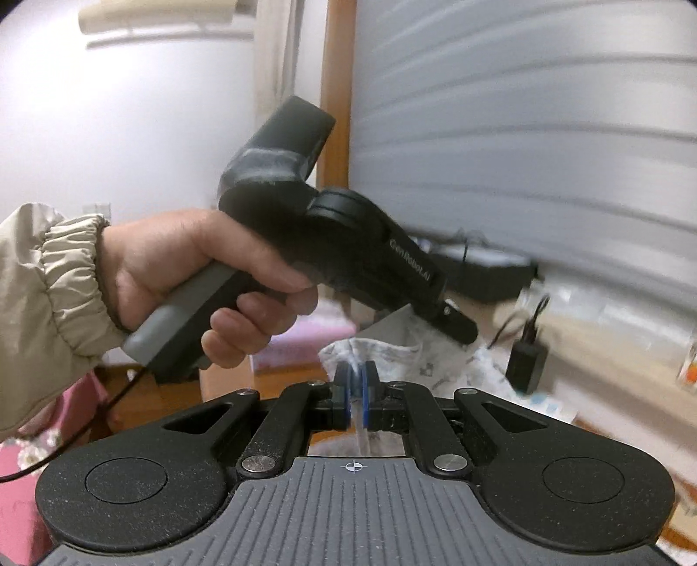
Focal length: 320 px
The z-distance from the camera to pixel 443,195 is 629 mm.
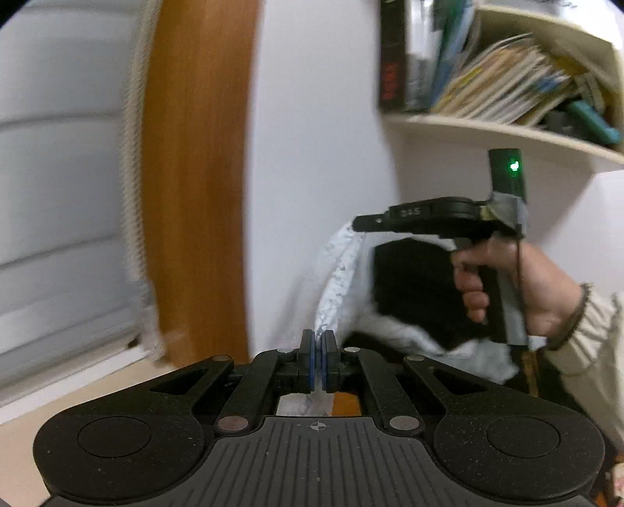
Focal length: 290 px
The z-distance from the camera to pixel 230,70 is 215 mm.
